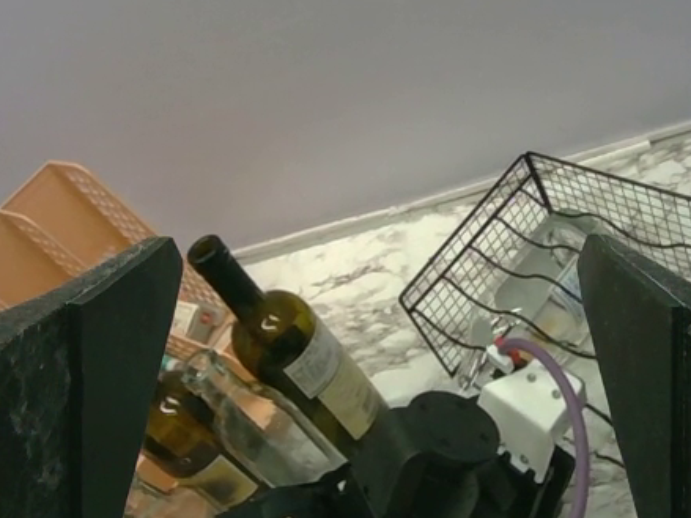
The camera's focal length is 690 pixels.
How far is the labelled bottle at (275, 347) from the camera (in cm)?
55.4
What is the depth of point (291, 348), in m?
0.555
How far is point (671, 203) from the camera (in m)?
0.745
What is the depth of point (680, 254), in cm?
69.1
